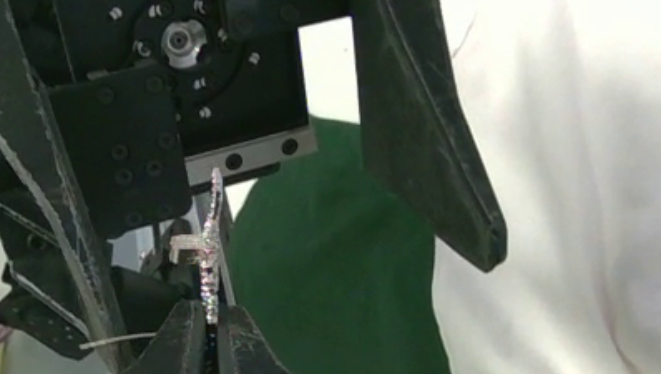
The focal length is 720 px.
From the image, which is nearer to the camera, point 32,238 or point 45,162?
point 45,162

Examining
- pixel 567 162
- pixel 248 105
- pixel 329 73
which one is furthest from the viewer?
pixel 329 73

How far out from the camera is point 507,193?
0.349 metres

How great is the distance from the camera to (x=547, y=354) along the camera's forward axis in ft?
0.988

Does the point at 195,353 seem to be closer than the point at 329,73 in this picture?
Yes

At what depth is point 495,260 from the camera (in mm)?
186

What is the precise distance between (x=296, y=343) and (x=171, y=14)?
0.253m

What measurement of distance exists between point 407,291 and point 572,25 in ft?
0.488

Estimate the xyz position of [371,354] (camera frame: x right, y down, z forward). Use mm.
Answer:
(20, 86, 373)

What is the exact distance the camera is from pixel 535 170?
343mm

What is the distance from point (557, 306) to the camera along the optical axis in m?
0.307

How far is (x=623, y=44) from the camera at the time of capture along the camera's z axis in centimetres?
33.9

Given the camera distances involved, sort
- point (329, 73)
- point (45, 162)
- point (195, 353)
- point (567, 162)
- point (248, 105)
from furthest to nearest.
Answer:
point (329, 73), point (567, 162), point (248, 105), point (45, 162), point (195, 353)

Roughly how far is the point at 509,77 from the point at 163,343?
30.4 centimetres

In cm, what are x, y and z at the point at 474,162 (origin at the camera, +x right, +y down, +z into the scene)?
(3.5, -0.6, 19.0)

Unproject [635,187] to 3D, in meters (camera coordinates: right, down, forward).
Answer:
(0.119, 0.001, 0.306)

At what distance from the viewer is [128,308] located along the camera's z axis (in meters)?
0.494

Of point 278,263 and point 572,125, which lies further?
point 278,263

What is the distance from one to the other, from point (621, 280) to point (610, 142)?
63 mm

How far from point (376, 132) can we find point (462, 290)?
0.448 ft

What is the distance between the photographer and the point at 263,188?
20.70 inches

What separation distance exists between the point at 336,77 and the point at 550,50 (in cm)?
17.6

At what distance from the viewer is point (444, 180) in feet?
0.640
